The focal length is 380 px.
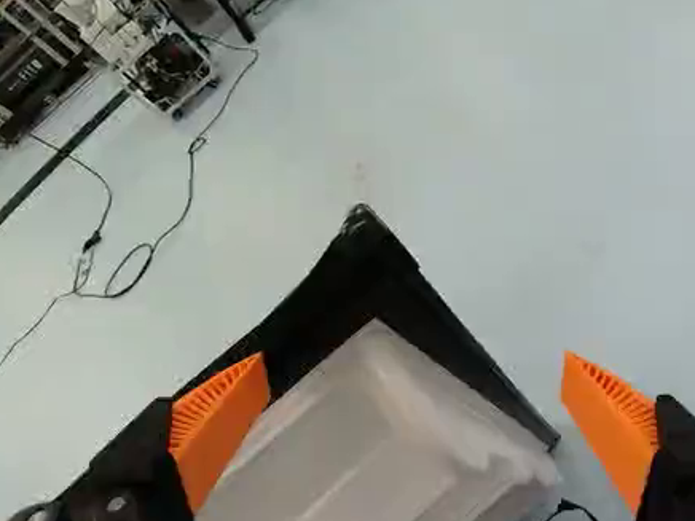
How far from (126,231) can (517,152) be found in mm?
2124

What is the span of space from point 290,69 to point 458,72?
118.1cm

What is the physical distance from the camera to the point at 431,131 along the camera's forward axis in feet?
4.799

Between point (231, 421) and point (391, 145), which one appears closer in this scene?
point (231, 421)

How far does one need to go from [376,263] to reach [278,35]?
3.030 metres

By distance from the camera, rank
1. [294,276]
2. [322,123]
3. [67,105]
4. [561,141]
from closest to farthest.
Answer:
[561,141] < [294,276] < [322,123] < [67,105]

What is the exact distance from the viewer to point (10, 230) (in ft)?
11.581

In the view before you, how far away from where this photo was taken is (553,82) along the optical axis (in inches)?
49.34

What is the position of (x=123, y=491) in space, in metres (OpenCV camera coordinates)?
(-0.060, 0.063, 0.113)

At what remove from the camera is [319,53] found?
230.0cm

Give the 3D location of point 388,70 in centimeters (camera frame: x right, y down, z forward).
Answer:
(20.1, -90.2, 184.1)

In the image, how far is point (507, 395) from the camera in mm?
352

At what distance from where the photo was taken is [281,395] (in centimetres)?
20.1

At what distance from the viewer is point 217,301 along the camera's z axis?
1.609 m

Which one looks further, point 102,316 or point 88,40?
point 88,40

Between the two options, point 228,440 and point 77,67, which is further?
point 77,67

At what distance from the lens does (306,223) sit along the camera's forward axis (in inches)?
61.94

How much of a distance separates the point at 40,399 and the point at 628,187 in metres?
2.505

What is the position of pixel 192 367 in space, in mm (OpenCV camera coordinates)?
(-555, 394, 1496)

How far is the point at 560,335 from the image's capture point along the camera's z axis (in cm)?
83.7

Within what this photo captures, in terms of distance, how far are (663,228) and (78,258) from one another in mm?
2865

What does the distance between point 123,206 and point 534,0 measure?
8.137 feet

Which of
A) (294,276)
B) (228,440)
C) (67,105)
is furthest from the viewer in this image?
(67,105)
